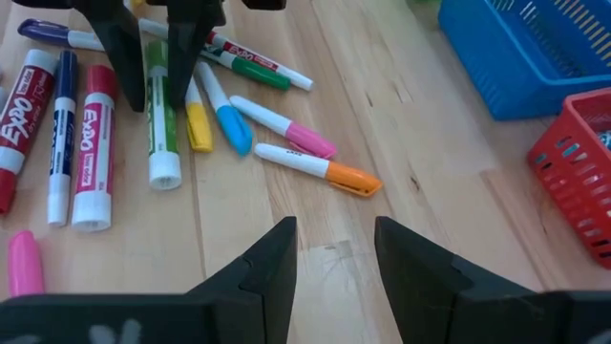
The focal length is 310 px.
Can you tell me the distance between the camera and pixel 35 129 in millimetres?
201

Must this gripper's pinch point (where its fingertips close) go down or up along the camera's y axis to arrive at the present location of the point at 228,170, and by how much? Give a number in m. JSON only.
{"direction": "up", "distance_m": 0.021}

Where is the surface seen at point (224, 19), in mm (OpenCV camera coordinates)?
(-60, -113, 226)

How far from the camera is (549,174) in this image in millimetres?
217

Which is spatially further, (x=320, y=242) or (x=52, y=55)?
(x=52, y=55)

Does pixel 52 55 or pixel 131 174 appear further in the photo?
pixel 52 55

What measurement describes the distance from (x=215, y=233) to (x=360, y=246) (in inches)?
3.51

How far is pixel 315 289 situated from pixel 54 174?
16.9cm

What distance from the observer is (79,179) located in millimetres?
177

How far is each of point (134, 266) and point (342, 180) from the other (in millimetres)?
133

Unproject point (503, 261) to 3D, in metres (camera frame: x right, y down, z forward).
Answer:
(0.126, 0.056, 0.198)

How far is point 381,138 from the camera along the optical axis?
0.23 m

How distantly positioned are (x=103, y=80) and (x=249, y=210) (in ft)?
0.45

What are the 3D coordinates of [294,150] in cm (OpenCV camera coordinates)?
(-0.9, -1.6, 22.0)

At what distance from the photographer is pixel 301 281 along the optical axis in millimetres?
179

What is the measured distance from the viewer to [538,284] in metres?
0.19

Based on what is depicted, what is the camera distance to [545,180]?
22.2 cm

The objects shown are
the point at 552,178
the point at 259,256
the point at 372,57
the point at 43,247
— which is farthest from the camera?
the point at 372,57

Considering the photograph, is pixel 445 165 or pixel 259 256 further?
pixel 445 165

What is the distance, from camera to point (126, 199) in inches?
7.50

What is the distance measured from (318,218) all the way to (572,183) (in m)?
0.17

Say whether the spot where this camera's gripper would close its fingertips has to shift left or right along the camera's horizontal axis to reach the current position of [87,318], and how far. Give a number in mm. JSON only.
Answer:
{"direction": "left", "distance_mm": 36}

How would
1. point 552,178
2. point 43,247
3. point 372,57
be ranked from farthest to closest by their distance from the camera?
point 372,57, point 552,178, point 43,247

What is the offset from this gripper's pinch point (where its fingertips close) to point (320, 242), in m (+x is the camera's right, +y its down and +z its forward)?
(-0.002, 0.024, 0.082)

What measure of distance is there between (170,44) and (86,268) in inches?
5.56

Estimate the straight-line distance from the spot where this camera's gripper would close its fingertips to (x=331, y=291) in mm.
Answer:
85

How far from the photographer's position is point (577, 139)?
188 mm
